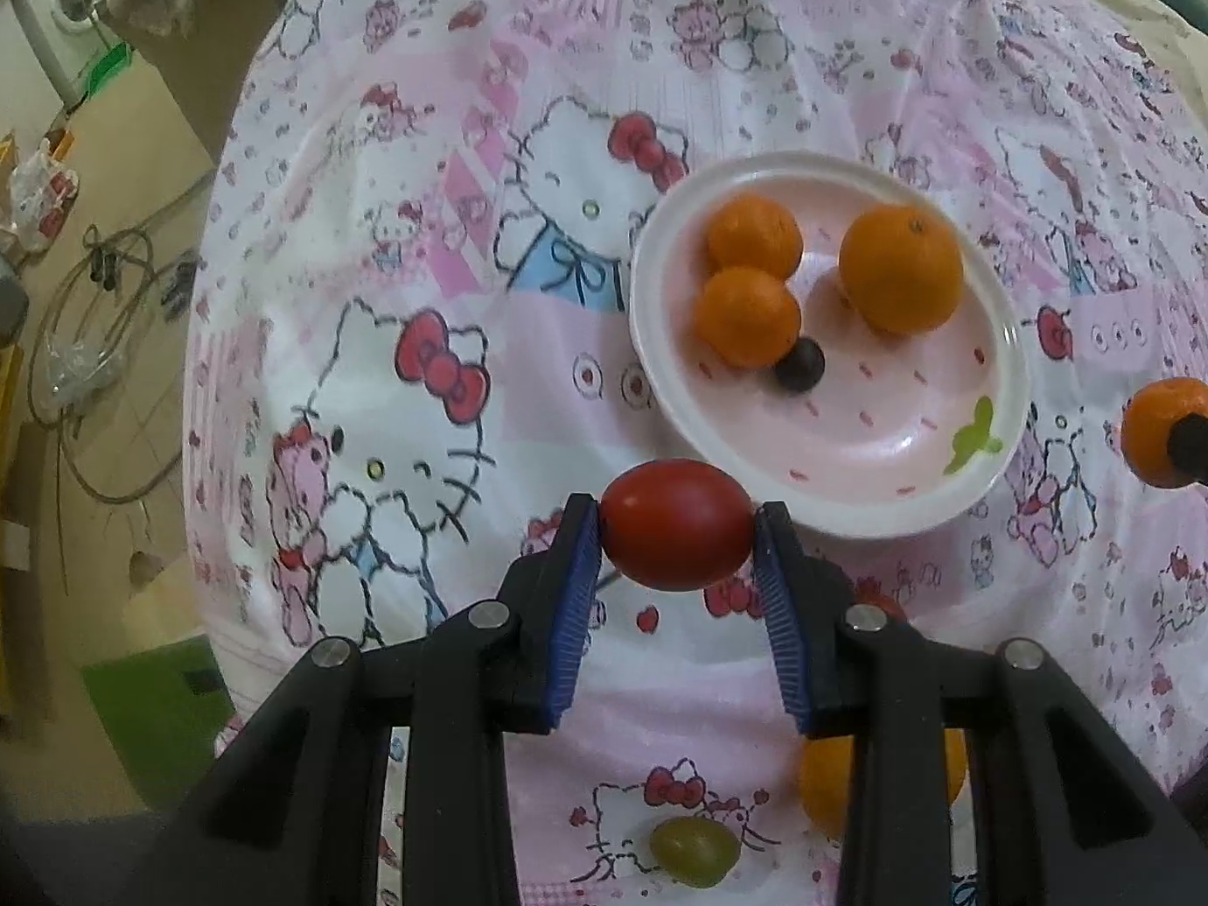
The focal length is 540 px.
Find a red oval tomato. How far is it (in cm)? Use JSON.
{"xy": [676, 524], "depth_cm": 11.1}
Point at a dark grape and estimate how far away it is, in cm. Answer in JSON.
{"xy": [800, 365], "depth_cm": 22.5}
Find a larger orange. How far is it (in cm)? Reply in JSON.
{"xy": [900, 270], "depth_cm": 21.6}
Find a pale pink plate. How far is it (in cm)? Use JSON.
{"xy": [890, 491], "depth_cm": 20.9}
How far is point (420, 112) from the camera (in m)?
0.234
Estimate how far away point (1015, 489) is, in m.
0.222
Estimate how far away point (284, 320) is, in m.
0.190
